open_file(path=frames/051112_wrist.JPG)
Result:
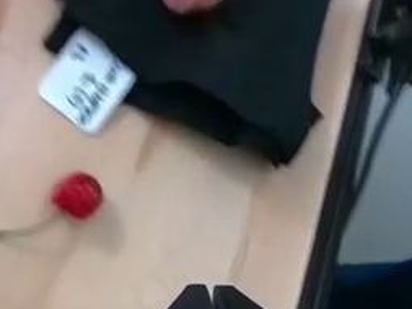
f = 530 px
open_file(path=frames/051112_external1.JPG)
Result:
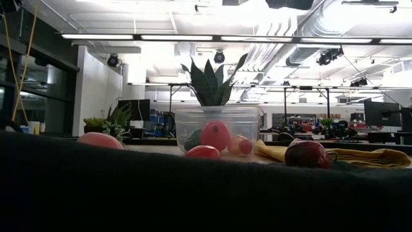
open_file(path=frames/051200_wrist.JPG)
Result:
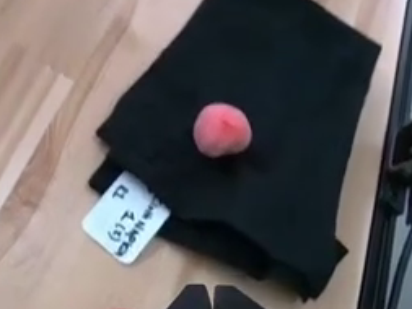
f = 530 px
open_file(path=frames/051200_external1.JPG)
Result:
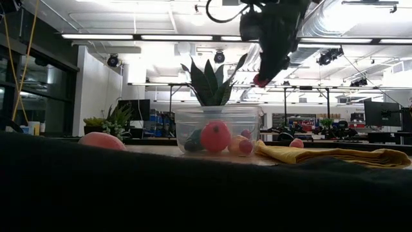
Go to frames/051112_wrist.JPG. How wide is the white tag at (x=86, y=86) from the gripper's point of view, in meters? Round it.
0.04

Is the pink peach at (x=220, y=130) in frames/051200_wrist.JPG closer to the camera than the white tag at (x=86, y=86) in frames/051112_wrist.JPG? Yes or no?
no

